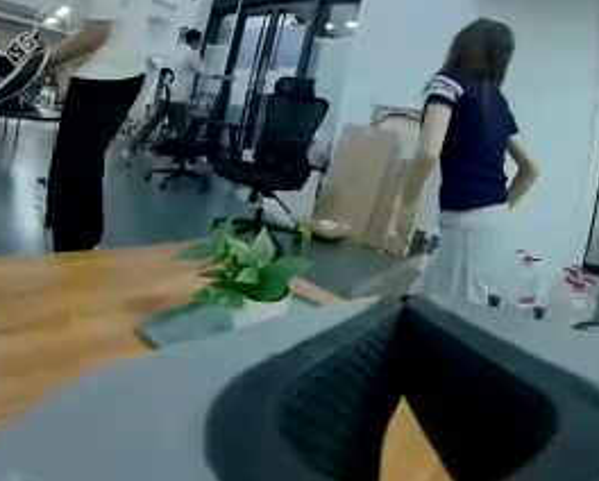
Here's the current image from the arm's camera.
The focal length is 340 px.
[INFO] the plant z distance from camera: 0.59 m.
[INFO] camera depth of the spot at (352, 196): 2.92 m.
